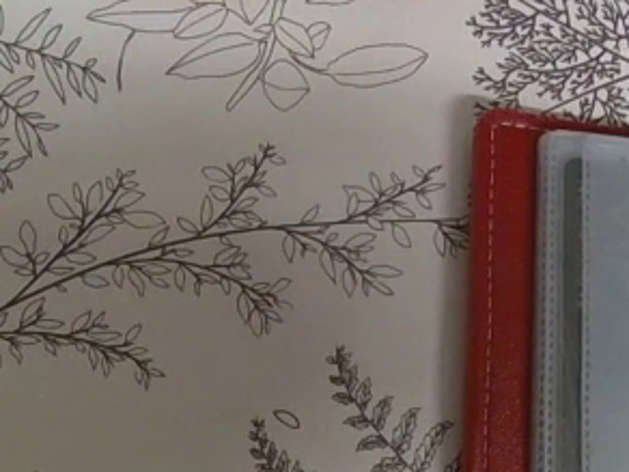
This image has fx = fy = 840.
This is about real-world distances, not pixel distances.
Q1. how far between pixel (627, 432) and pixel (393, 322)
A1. 4.8 cm.

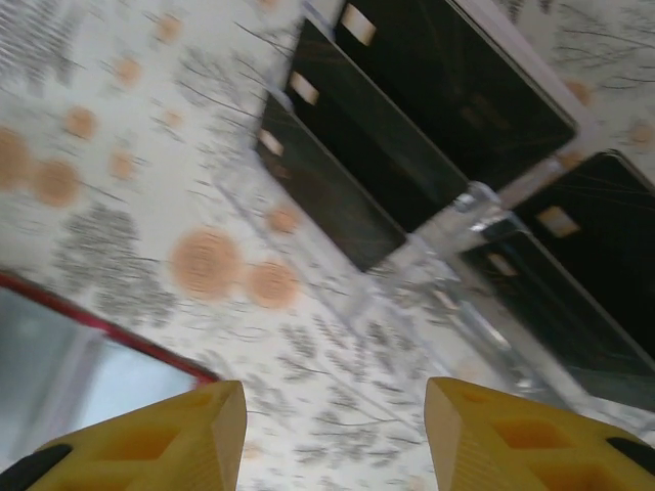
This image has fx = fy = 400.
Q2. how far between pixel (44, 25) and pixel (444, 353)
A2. 31.1 cm.

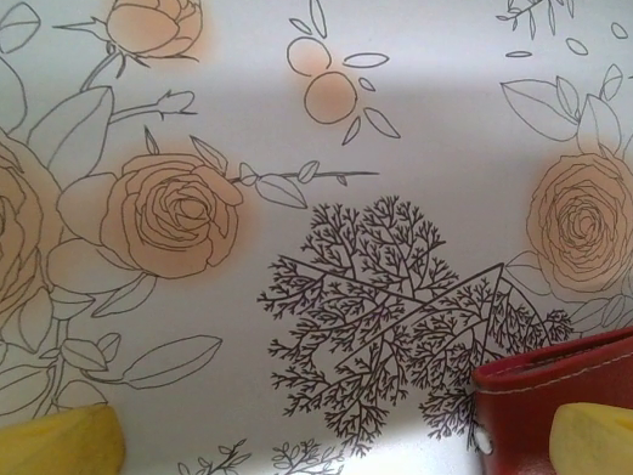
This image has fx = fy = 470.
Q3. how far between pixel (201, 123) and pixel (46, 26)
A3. 3.3 cm.

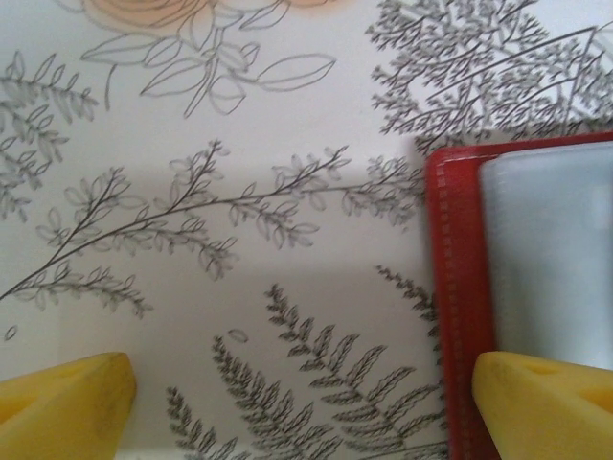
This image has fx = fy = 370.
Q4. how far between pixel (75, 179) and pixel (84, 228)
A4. 1.3 cm.

